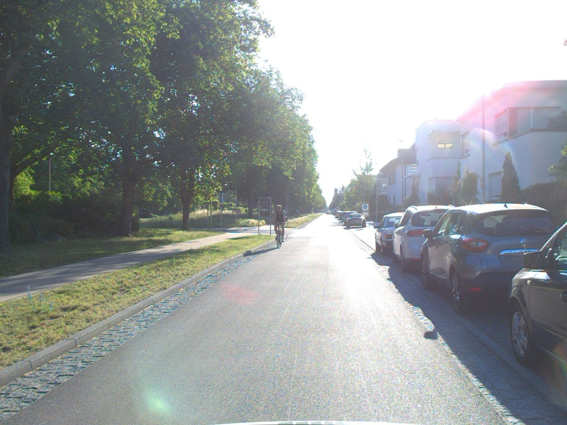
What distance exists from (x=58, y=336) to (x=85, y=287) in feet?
12.9

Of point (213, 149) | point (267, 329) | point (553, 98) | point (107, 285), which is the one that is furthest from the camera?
point (213, 149)

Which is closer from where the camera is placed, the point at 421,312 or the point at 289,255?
the point at 421,312

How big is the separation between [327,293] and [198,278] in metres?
3.85

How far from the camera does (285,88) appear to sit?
32.3 metres

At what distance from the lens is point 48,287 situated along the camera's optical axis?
10.2 metres

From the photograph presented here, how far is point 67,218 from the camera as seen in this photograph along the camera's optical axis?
24.3 meters

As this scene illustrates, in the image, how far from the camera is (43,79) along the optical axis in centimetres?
2146

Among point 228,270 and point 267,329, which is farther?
point 228,270

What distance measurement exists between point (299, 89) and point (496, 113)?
11.3 metres

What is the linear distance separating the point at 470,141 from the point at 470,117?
4.87 feet

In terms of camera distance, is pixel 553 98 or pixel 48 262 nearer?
pixel 48 262

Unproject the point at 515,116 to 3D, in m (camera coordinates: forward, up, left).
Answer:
(29.62, 4.78, -12.08)

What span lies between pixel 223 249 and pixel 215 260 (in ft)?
15.9

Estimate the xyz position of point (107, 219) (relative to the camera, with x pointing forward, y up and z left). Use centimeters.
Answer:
(2512, -30, 769)

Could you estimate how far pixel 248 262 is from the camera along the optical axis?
641 inches

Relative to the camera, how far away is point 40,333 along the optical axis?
695cm

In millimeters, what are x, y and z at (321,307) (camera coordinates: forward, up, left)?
(8802, -1390, -589)

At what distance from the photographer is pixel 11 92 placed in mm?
15345

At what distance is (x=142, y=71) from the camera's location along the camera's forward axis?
16969 mm

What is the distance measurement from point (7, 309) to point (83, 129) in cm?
2010

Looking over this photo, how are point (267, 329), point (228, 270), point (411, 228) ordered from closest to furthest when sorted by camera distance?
point (267, 329) → point (411, 228) → point (228, 270)

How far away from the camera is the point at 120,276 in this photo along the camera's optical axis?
12342mm
